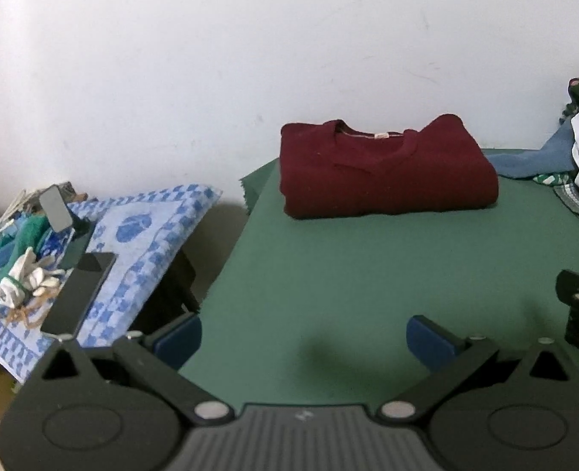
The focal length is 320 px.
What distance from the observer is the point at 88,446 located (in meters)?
0.042

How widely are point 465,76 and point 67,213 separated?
2.493ft

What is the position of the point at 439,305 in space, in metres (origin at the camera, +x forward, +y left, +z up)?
(0.282, -0.147, -0.069)

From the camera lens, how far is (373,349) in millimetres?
263

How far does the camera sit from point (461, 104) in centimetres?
47.3

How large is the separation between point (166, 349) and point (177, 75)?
57.2 cm

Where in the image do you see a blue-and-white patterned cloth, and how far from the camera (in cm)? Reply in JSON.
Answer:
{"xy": [144, 234], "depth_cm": 49.8}

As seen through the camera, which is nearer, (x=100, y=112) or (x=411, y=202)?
(x=411, y=202)

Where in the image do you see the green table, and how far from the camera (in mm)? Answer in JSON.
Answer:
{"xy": [361, 281], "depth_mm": 328}

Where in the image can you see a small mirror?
[54, 208]

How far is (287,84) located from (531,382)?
0.557 metres

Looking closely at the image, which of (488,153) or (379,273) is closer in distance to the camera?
(379,273)

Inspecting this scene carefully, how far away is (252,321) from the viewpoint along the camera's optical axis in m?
0.315

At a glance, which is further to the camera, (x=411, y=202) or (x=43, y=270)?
(x=43, y=270)

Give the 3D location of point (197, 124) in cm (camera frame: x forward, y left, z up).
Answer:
(59.3, 18.6, 22.1)

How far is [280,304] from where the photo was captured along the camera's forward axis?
12.82 inches

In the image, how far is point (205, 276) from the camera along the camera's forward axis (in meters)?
0.838

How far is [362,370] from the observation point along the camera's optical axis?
0.250 m

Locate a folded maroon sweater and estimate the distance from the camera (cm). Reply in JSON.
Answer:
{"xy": [382, 170], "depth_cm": 37.6}

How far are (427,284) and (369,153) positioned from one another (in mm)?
196

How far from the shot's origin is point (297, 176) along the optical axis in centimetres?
40.0
